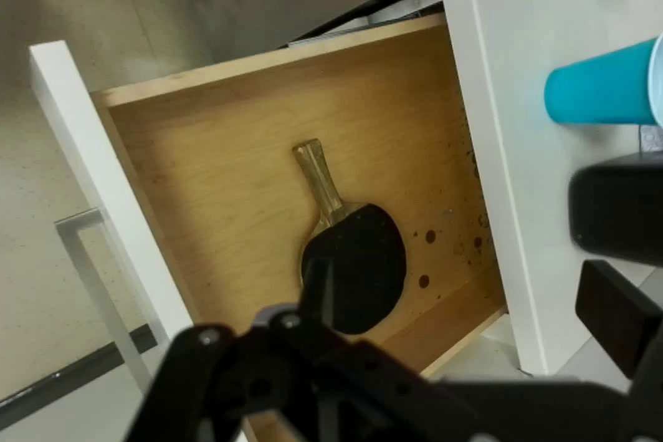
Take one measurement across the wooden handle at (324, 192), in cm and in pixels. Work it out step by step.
Real size ~ 10.1 cm
Opposite edges: (304, 142), (337, 222)
Apparent size = sqrt((337 - 304)**2 + (222 - 142)**2) = 87 px
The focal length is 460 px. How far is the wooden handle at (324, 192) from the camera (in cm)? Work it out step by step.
Depth = focal length * real size / apparent size = 460 * 10.1 / 87 = 53.4 cm
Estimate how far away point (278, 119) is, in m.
0.50
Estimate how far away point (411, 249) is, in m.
0.64
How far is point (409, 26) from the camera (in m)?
0.49
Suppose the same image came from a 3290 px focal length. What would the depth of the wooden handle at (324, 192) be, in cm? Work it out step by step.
Depth = focal length * real size / apparent size = 3290 * 10.1 / 87 = 381.9 cm
